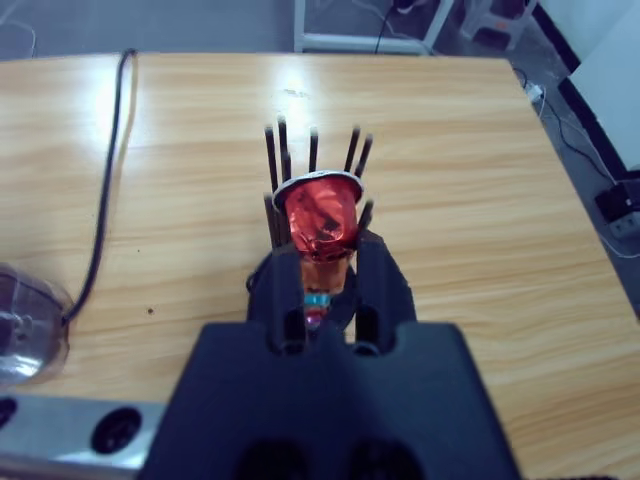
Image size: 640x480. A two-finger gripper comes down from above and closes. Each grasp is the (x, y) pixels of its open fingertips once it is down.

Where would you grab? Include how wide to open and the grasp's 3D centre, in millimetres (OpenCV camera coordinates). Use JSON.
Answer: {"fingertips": [[329, 157], [376, 166]], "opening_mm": 34, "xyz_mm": [18, -67, 214]}

